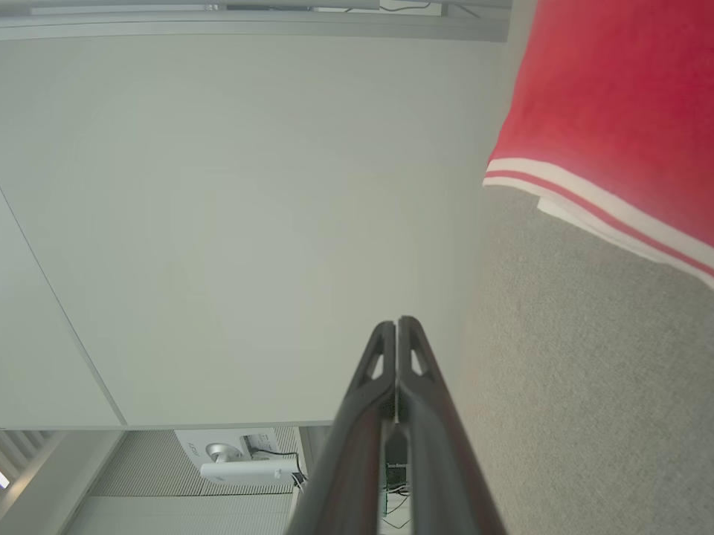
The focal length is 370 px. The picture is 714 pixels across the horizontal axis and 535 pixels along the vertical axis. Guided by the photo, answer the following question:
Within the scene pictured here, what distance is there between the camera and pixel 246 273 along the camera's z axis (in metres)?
0.85

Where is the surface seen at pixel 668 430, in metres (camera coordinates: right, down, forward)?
(0.142, 0.074, 0.146)

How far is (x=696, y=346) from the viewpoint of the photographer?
135mm

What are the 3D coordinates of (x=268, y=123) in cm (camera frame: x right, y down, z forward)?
(-16.2, -26.4, 71.2)

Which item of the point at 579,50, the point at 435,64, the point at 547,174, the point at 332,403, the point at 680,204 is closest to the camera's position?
the point at 680,204

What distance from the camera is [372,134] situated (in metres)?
0.71

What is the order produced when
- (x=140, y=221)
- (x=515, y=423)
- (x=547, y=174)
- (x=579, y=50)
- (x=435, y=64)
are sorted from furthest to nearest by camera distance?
(x=140, y=221) → (x=435, y=64) → (x=515, y=423) → (x=547, y=174) → (x=579, y=50)

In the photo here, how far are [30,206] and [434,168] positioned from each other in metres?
0.83

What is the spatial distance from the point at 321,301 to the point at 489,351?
550 millimetres

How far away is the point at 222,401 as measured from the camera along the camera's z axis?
3.313 ft

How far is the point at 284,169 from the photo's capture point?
74.7cm

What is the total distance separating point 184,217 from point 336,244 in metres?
0.31

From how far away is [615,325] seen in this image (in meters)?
0.18

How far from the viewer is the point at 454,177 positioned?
732 mm

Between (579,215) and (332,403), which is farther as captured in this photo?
(332,403)

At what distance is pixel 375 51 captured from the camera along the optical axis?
2.138ft

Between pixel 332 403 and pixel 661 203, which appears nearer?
pixel 661 203

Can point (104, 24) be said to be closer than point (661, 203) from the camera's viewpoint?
No

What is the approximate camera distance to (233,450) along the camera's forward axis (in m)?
1.35

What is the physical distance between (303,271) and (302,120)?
0.31 metres

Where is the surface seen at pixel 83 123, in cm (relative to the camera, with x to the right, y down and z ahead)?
(-50.1, -26.3, 72.9)

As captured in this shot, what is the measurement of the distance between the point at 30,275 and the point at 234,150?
0.57 meters

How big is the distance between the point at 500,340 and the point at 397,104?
51.0 centimetres
